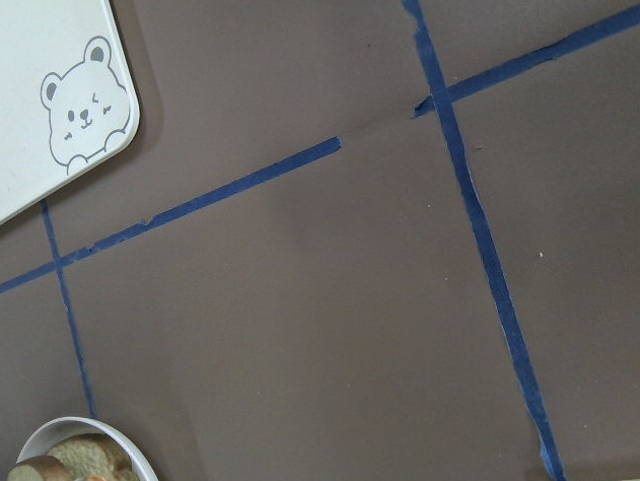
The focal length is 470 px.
What's the depth to the point at (573, 416)?
26.7cm.
Does the point at (80, 249) or the point at (334, 442) sit farther from the camera?
The point at (80, 249).
I need to know if the point at (49, 364) is closer than 79cm to the camera.
Yes.
What's the depth to the point at (629, 443)?
25.6cm.
Which is the more faraway one, the point at (207, 107) or the point at (552, 351)?
The point at (207, 107).
Kindly provide the distance between the point at (334, 442) and the point at (552, 351).
16.3cm.
